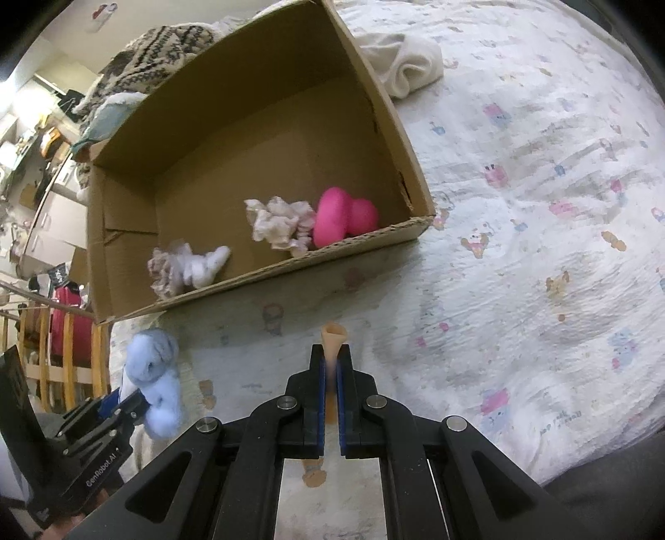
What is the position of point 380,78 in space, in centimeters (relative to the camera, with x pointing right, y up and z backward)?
(5.0, 20.7, -18.6)

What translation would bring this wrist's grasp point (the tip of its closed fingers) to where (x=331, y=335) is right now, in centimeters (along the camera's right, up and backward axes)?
(-0.1, 1.4, 1.0)

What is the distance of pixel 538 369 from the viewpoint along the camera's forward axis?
0.359 ft

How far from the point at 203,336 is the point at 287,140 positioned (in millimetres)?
198

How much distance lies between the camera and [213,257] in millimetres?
216

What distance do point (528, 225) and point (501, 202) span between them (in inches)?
1.26

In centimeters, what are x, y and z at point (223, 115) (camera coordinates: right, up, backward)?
(-10.8, 17.5, -19.8)

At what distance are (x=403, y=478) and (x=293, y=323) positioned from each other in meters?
0.151

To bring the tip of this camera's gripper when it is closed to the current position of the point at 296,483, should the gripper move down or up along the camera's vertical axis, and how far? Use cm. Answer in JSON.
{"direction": "down", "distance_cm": 9.9}

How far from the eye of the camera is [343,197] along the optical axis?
0.162m

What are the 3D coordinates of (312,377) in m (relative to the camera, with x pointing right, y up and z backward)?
(-0.007, -0.033, -0.092)

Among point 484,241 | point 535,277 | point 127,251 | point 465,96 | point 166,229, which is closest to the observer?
point 535,277

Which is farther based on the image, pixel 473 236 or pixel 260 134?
pixel 260 134

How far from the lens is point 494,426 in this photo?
109 millimetres

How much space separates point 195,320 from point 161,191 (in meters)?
0.177

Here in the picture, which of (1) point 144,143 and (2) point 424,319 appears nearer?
(2) point 424,319

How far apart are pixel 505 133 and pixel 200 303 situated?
0.324 m

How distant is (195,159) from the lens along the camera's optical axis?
23.5 cm

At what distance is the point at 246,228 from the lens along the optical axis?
22.0 cm

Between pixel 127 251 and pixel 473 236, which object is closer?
pixel 473 236

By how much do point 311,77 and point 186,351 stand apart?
0.948 ft

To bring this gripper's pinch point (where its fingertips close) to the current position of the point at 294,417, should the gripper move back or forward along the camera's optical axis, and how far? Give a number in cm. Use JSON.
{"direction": "back", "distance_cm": 5.7}

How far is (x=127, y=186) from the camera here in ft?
0.705

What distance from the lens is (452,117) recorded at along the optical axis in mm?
179

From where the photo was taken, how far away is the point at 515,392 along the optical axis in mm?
111

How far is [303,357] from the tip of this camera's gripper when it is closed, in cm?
5.3

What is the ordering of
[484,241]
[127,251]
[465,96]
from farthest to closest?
1. [127,251]
2. [465,96]
3. [484,241]
